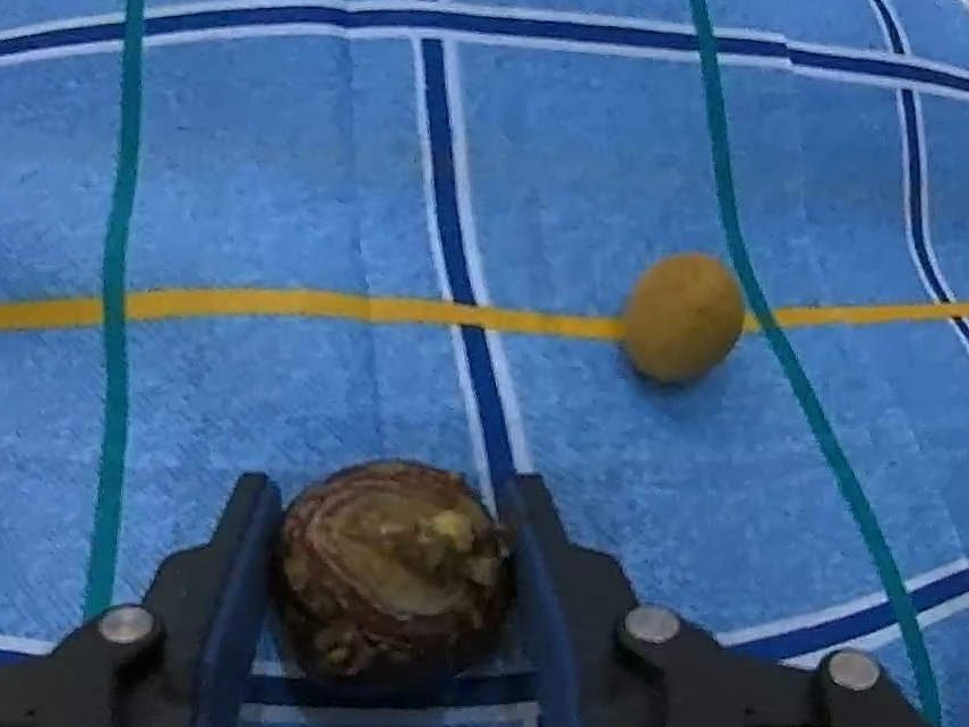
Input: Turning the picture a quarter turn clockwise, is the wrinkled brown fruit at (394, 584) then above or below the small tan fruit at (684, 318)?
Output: Above.
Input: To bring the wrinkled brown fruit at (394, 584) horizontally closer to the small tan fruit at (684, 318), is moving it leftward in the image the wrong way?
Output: Yes.
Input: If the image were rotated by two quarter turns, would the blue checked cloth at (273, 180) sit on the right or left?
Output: Right.
